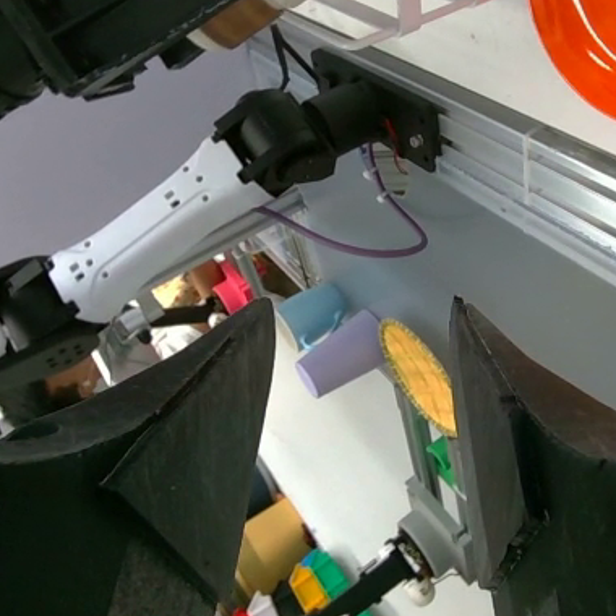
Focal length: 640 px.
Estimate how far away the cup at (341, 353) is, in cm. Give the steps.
Actual size ≈ 7.2 cm
Edge pixels: (329, 336), (359, 376)
Size in the image = √((359 − 329)² + (376 − 336)²) = 50 px
Depth = focal length × actual size / size in the image = 640 × 7.2 / 50 = 92.2 cm
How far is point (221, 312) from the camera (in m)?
1.583
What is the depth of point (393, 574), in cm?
104.8
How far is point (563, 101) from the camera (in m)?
0.418
